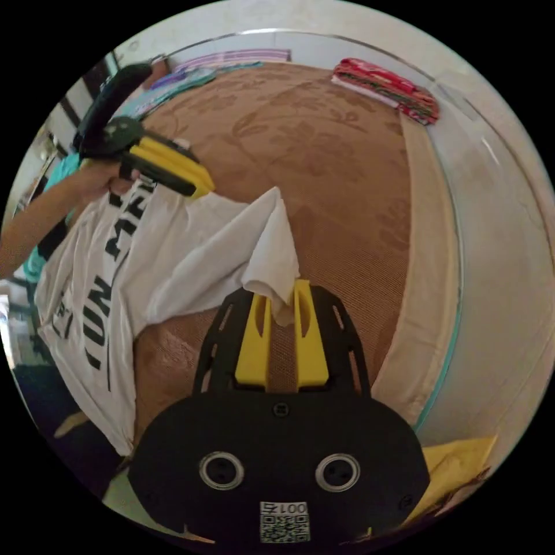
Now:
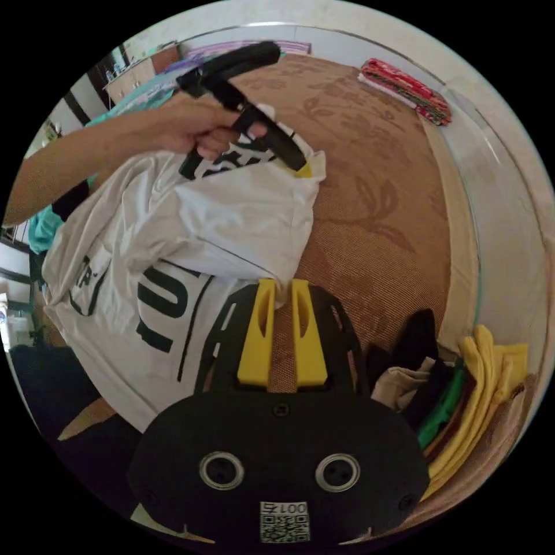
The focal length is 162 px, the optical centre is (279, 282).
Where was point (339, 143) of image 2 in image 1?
[250, 169]
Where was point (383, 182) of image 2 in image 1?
[291, 213]
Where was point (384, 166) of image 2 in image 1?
[304, 188]
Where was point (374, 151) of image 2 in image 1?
[298, 169]
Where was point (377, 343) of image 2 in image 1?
hidden
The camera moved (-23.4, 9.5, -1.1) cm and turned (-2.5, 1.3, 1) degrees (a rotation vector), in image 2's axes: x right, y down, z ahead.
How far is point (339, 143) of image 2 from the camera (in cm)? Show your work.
Same point in image 1: (250, 169)
Lens distortion: too large to triangulate
Depth by eye ≈ 31.1 cm
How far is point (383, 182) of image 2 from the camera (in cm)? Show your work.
Same point in image 1: (291, 213)
Lens distortion: too large to triangulate
Depth by eye ≈ 29.5 cm
